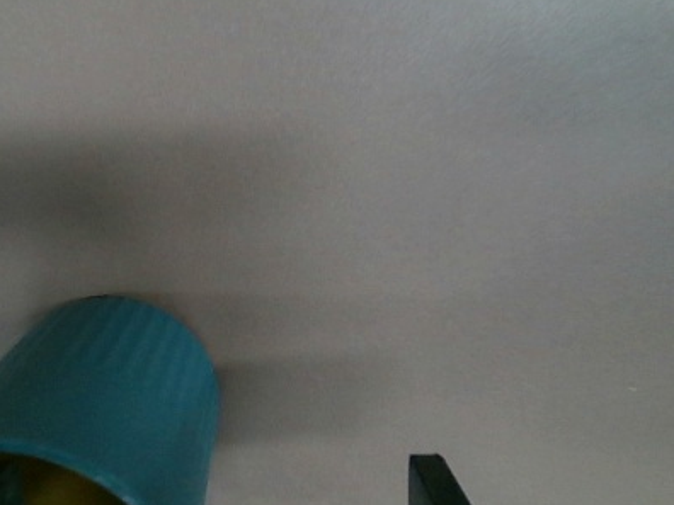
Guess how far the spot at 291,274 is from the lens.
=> 22.2 centimetres from the camera.
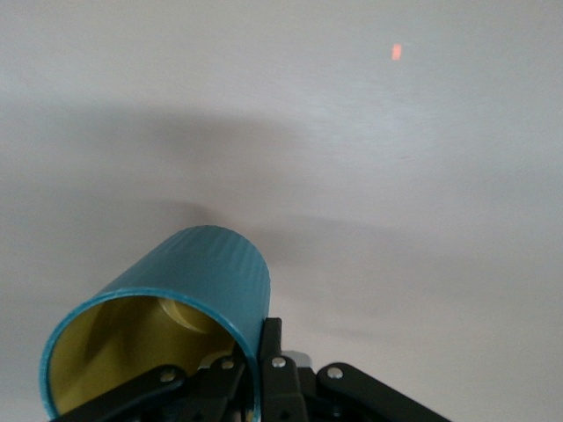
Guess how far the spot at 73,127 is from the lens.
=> 25.8 centimetres from the camera.
